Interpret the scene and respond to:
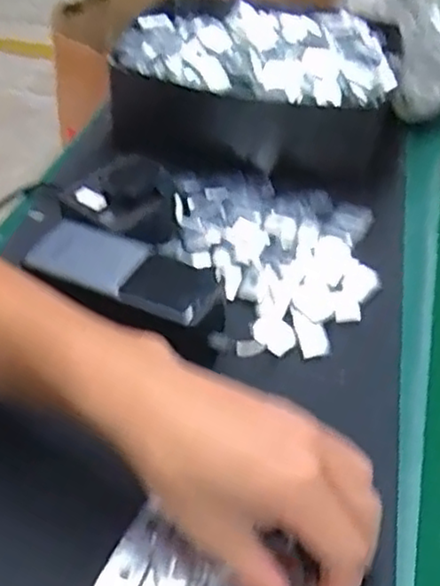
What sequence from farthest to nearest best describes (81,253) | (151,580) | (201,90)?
(201,90), (81,253), (151,580)

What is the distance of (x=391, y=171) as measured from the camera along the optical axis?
64.0 centimetres

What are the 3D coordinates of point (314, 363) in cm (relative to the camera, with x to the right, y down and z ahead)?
(6.2, 4.7, 46.2)

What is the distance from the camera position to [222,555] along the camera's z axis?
1.058ft

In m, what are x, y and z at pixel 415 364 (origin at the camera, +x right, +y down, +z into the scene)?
(0.129, 0.047, 0.461)

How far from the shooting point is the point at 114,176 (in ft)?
1.770

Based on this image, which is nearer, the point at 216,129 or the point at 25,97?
the point at 216,129

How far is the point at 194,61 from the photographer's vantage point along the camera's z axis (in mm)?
611

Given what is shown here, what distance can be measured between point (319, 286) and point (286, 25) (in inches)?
12.51

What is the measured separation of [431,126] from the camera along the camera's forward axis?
27.64 inches

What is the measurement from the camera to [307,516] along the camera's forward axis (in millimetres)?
295

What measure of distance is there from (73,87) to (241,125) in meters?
0.852

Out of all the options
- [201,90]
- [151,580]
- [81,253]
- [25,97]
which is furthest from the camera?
[25,97]

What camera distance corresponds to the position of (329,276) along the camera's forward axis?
1.687ft

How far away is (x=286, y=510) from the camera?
0.972 ft

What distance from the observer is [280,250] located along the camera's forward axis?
527 millimetres

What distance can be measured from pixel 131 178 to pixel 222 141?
0.127m

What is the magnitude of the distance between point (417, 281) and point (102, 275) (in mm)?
236

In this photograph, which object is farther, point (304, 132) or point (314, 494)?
point (304, 132)

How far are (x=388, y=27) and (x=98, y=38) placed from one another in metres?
1.164

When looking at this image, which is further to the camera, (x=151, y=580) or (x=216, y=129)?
(x=216, y=129)

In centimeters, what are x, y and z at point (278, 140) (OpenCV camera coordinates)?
(5.1, -13.3, 61.2)

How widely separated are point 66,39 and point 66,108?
134mm
